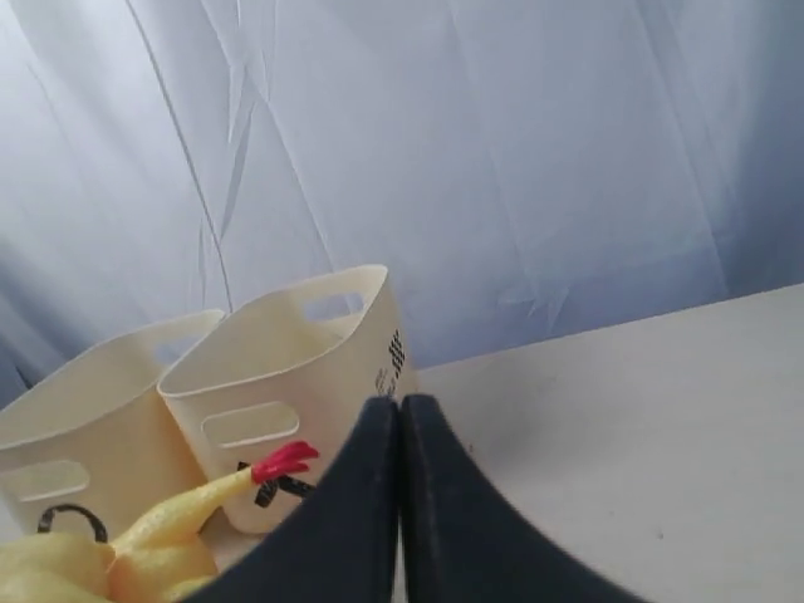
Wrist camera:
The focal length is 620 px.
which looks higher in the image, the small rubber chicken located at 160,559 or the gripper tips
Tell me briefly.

The gripper tips are higher in the image.

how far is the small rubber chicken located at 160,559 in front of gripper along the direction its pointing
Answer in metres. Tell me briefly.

Roughly 0.228 metres.

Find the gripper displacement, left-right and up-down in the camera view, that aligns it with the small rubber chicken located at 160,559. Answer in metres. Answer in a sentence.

Move the gripper 0.158 metres to the left and 0.254 metres down.

